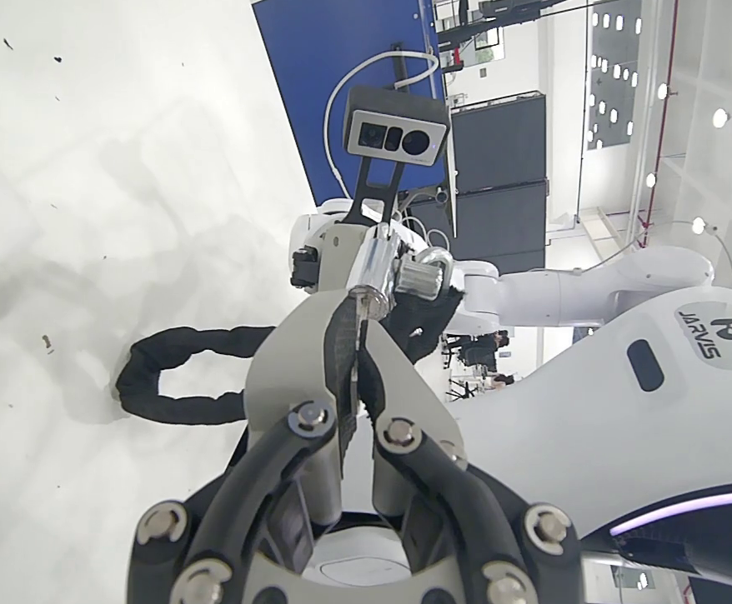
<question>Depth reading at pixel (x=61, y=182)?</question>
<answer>26.2 centimetres</answer>
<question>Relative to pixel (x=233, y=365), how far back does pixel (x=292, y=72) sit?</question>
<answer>38.2 centimetres</answer>
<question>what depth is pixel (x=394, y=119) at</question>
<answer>25.5 centimetres</answer>
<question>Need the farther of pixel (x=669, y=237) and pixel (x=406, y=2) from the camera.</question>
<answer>pixel (x=669, y=237)</answer>
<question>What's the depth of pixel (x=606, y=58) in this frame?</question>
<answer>560.8 centimetres</answer>
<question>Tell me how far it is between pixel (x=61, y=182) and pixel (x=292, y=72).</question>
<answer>65.8 centimetres</answer>
